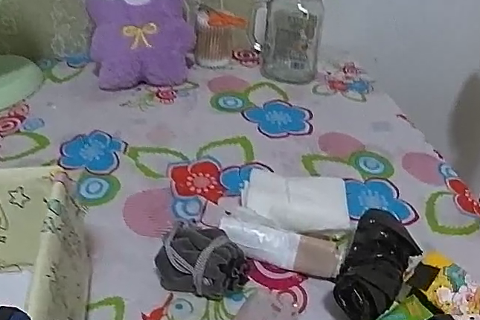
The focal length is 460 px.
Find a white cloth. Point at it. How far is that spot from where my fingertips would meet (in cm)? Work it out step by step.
Where the fingertips would meet: at (221, 299), depth ≈ 13.1 cm
White cloth: at (310, 205), depth ≈ 36.6 cm
Ahead = object depth - fingertip depth = 36.6 - 13.1 = 23.5 cm
Right of the fingertips ≈ 7.1 cm
Down from the fingertips ≈ -1.4 cm
Distance = √(ahead² + right² + down²) = √(23.5² + 7.1² + (-1.4)²) = 24.6 cm
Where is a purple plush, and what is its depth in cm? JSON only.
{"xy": [141, 41], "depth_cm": 56.3}
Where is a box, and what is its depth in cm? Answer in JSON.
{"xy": [16, 219], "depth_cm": 28.5}
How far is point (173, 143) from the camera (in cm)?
48.5
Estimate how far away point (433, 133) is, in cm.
89.7
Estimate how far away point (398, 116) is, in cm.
56.4
